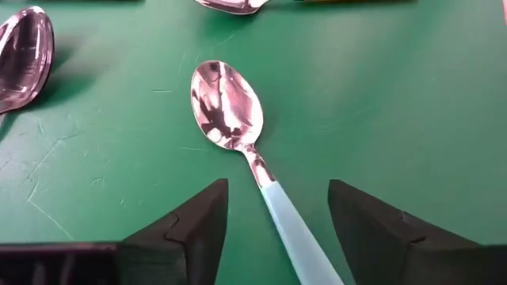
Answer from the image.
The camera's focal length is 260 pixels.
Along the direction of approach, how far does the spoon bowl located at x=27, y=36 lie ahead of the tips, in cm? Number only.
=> 7.8
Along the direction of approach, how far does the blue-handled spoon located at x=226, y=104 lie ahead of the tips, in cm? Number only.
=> 4.6
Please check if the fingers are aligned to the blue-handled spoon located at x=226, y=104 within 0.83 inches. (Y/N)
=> N
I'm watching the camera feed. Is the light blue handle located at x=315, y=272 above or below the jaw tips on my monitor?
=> below
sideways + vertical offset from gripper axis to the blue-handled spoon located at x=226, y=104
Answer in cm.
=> left 2.7, up 2.8
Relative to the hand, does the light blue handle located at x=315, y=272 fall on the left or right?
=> right
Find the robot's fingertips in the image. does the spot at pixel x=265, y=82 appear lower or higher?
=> higher
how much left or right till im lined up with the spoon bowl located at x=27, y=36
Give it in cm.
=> left 15.5
